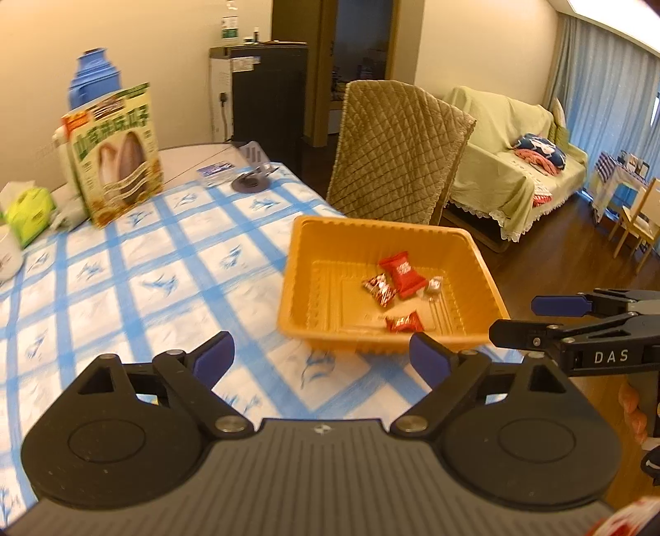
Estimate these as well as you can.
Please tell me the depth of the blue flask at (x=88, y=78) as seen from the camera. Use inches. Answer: 16.0
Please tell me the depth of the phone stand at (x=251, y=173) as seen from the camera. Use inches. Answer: 24.7
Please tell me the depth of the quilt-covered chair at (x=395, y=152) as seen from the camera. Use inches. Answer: 33.7
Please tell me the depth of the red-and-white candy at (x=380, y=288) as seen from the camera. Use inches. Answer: 16.3
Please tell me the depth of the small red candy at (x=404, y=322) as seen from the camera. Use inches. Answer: 14.4
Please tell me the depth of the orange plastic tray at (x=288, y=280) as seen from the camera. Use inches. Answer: 13.5
